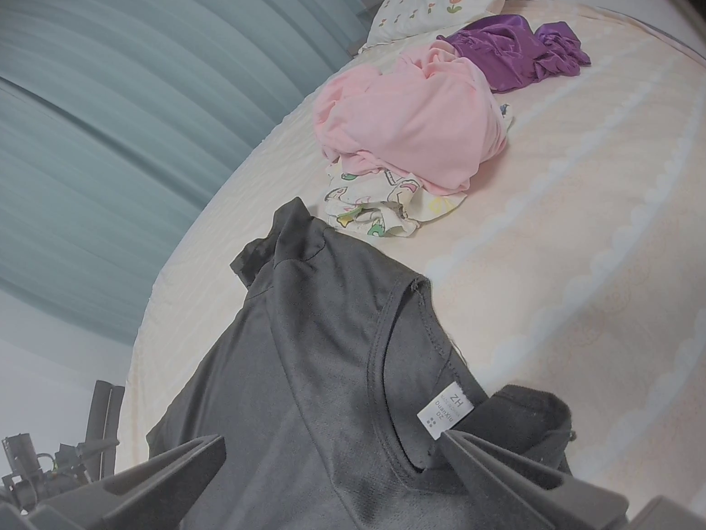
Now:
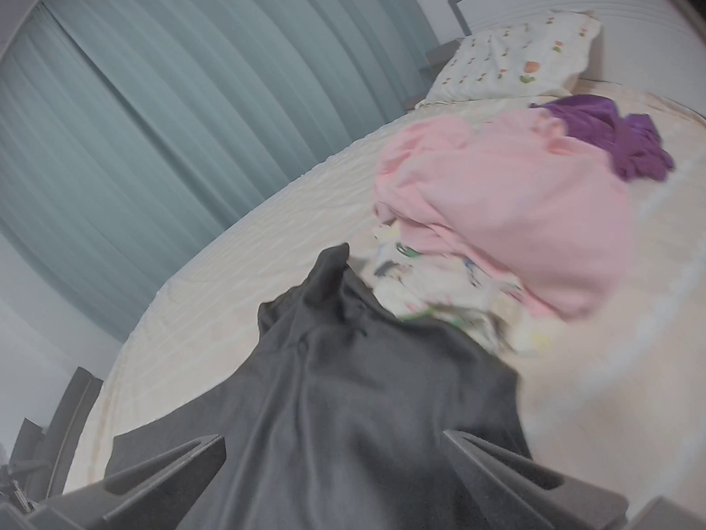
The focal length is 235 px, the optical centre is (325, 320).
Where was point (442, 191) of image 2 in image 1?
[355, 126]
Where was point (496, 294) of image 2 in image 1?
[397, 189]
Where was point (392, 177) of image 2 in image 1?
[324, 125]
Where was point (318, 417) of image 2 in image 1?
[301, 303]
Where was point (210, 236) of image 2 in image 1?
[189, 219]
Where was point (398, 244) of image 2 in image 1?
[342, 174]
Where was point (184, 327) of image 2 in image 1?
[188, 299]
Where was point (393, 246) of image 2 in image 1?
[339, 177]
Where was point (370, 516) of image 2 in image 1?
[345, 353]
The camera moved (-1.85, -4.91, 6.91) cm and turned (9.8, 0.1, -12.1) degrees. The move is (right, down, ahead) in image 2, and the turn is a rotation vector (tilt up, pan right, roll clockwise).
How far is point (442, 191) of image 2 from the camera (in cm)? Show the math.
Match in image 1: (355, 126)
Lens distortion: too large to triangulate
Depth ≈ 13.9 cm
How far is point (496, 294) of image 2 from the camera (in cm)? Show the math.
Match in image 1: (397, 189)
Lens distortion: too large to triangulate
Depth ≈ 11.8 cm
